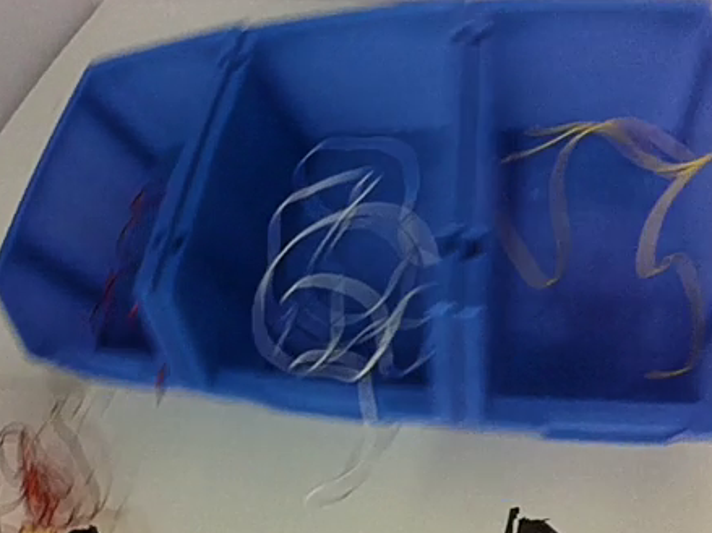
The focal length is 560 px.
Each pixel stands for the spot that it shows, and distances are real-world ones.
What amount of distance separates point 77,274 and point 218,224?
0.170m

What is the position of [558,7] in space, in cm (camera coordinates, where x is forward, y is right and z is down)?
(29.8, 12.4, -15.5)

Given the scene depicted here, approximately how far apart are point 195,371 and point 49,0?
0.592 m

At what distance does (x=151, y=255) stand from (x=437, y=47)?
230 mm

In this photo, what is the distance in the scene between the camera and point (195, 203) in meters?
0.337

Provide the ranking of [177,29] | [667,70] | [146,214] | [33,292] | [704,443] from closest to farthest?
[704,443]
[667,70]
[33,292]
[146,214]
[177,29]

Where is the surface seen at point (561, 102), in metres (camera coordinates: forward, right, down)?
(0.356, 0.142, -0.112)

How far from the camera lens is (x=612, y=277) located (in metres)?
0.337

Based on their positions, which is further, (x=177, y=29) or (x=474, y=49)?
(x=177, y=29)

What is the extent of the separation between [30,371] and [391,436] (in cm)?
33.4

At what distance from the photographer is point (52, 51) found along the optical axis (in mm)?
709

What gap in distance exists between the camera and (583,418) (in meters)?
0.259

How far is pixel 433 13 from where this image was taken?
0.329m

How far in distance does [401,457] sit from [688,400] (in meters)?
0.180

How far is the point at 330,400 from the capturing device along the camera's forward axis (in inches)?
12.02

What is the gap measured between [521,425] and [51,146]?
16.09 inches

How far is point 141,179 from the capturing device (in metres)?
0.502

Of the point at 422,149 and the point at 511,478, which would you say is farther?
the point at 422,149

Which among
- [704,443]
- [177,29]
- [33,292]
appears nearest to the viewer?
[704,443]

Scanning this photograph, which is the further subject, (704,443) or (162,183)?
(162,183)

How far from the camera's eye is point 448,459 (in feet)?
1.041

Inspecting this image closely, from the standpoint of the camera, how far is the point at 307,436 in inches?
13.69

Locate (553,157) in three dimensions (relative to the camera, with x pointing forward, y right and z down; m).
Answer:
(0.390, 0.146, -0.080)
